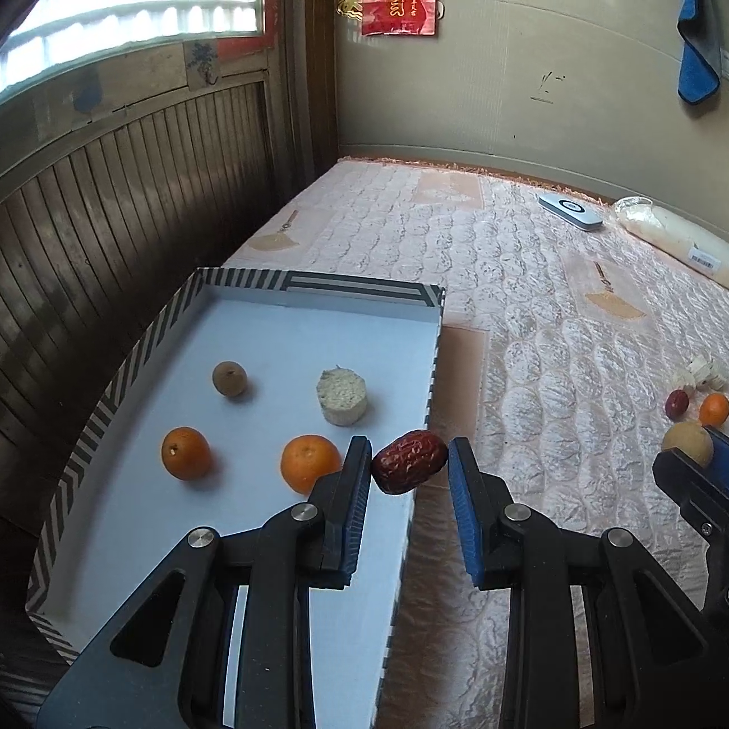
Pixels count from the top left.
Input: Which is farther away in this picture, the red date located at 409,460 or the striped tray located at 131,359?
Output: Looks like the striped tray.
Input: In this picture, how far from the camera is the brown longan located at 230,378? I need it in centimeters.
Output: The brown longan located at 230,378 sits about 21.0 centimeters away.
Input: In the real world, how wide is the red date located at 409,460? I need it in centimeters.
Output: Looks like 1.8 centimeters.
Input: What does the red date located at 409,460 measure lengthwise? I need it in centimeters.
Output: It comes to about 2.8 centimeters.
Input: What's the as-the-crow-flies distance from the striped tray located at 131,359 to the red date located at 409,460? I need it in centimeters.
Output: 22.7 centimeters or so.
